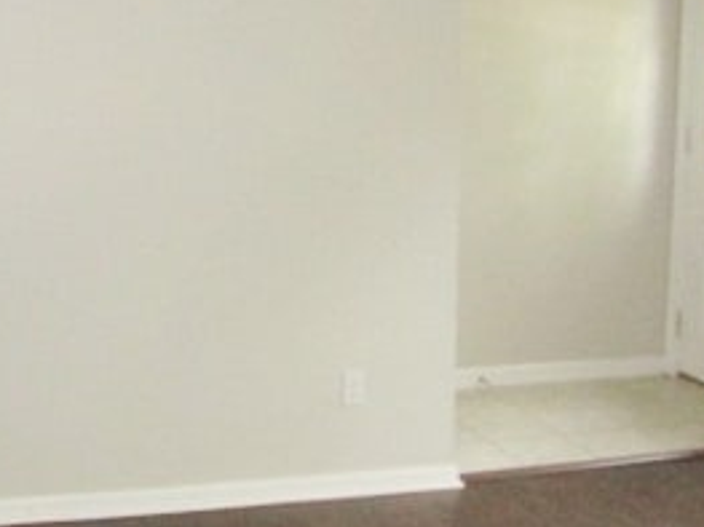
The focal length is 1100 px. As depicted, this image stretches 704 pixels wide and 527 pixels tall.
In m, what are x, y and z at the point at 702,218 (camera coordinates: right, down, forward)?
(1.49, -0.20, 5.04)

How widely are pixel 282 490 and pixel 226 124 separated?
122cm

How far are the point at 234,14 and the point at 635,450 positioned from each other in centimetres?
220

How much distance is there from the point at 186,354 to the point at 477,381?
1.89 m

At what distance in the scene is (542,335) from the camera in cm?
506

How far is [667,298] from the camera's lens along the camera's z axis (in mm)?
5240

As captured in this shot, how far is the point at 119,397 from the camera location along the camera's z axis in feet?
11.2

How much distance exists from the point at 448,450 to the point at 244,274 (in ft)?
3.16

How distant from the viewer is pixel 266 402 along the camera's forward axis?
3574 mm

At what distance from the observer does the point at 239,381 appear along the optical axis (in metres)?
3.53

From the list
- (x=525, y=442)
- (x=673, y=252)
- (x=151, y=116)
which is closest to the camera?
(x=151, y=116)

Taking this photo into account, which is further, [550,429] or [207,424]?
[550,429]

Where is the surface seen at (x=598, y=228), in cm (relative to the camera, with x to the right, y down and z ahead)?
(106, -15, 506)

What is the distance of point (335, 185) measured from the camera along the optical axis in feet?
11.6

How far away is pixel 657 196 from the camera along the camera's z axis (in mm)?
5151

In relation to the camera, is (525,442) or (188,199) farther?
(525,442)

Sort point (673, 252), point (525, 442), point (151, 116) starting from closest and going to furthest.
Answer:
point (151, 116) → point (525, 442) → point (673, 252)

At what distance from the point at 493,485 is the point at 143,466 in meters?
1.22

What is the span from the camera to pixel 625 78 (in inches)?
196

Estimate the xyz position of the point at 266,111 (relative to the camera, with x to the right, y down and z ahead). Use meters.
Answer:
(-0.27, -0.48, 3.43)

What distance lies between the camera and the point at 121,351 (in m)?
3.38

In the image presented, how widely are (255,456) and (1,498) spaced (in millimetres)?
831

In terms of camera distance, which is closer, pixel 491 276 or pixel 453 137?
pixel 453 137
